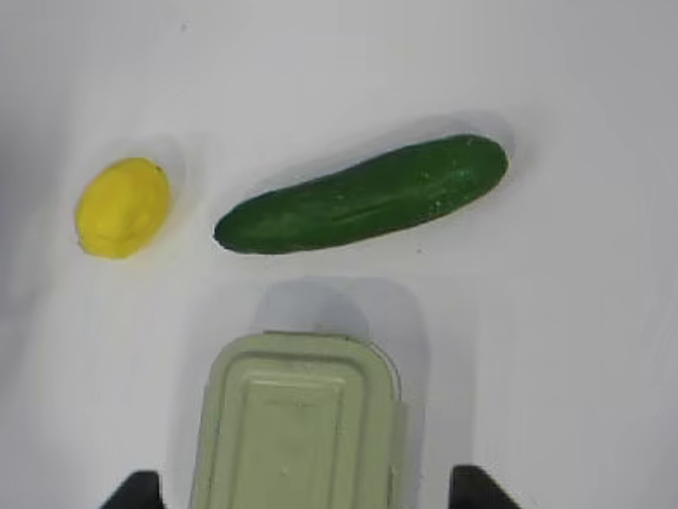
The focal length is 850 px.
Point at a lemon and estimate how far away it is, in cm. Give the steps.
Location: (125, 205)
Endpoints: (83, 248), (160, 170)
Size in pixels = √((160 − 83)² + (248 − 170)²) = 110 px
True size ≈ 6.9 cm
Distance = focal length × true size / size in pixels = 850 × 6.9 / 110 = 53.3 cm
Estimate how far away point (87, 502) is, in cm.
52.3
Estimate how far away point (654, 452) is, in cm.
44.3
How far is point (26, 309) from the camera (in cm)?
55.9
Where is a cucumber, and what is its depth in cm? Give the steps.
Location: (417, 184)
Endpoints: (225, 247), (504, 155)
Size in pixels = √((504 − 225)² + (247 − 155)²) = 294 px
True size ≈ 17.3 cm
Distance = focal length × true size / size in pixels = 850 × 17.3 / 294 = 50.0 cm
